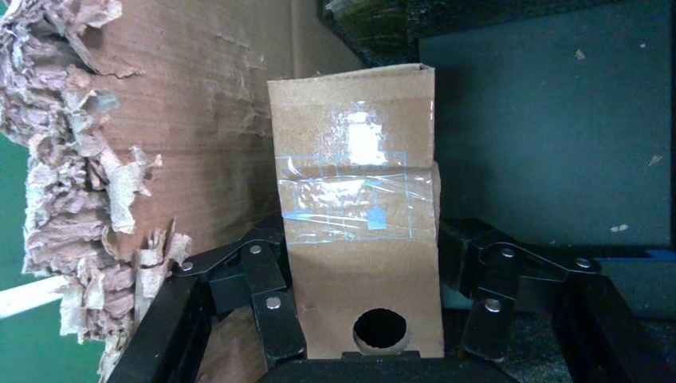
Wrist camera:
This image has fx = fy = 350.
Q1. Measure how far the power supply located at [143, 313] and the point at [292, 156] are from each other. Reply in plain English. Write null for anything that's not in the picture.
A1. null

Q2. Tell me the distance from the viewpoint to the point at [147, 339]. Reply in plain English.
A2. I'd estimate 0.084 m.

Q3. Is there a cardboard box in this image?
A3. Yep

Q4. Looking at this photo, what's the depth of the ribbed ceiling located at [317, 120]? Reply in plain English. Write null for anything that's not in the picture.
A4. null

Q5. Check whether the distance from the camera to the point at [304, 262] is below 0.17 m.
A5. Yep

